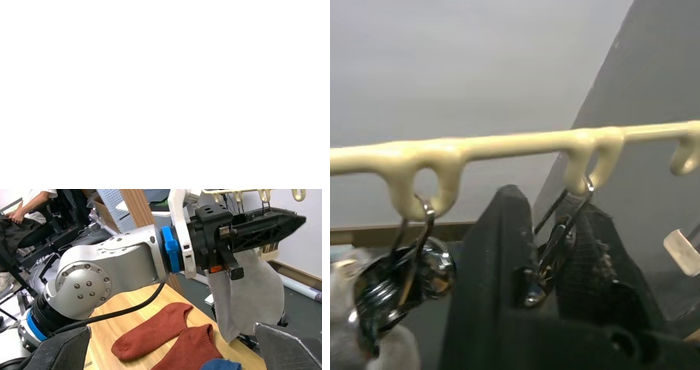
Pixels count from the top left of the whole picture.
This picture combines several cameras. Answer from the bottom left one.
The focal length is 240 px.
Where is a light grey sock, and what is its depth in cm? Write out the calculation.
Position in the image: (244, 299)
Endpoints: (214, 304), (282, 281)
Apparent size = √((282 - 214)² + (304 - 281)²) = 72 px
Real size ≈ 9.8 cm
Distance = focal length × real size / apparent size = 240 × 9.8 / 72 = 32.7 cm
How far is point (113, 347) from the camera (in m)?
0.503
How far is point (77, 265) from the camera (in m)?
0.236
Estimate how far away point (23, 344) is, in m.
0.279
